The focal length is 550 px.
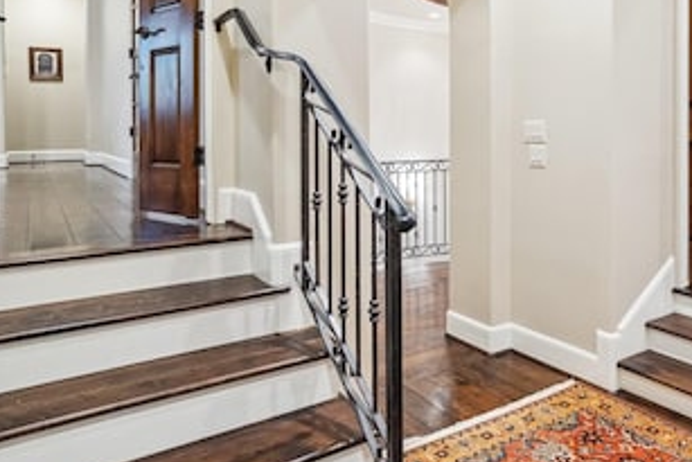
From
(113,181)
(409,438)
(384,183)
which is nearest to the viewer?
(384,183)

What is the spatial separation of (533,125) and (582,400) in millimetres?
1492

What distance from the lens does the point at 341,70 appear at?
2.21 m

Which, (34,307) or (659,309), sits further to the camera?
(659,309)

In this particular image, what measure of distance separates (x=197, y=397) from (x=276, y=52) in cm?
117

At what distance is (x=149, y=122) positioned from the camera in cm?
296

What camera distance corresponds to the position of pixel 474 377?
122 inches

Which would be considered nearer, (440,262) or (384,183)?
(384,183)

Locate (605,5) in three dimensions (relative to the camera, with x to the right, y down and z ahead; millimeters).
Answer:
(1332, -1151, 2525)

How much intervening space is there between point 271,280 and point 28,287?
0.78 meters

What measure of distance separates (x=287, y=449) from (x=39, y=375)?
75cm

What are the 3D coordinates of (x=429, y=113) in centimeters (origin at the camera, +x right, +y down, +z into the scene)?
(142, -195, 876)

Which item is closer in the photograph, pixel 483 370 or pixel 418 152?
pixel 483 370

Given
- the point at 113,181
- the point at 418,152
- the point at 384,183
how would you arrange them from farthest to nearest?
the point at 418,152 → the point at 113,181 → the point at 384,183

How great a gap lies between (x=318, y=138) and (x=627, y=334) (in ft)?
6.40

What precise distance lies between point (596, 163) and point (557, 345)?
1.06 m

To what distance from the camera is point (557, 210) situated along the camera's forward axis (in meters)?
3.02

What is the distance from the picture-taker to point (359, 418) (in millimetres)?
1848

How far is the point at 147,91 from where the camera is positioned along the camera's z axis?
2.97 meters

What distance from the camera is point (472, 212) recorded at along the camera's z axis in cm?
345

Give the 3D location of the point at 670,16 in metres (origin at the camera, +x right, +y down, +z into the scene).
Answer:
(1.83, -1.20, 2.73)

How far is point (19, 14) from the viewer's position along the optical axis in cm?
798

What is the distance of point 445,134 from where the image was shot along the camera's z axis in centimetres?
889
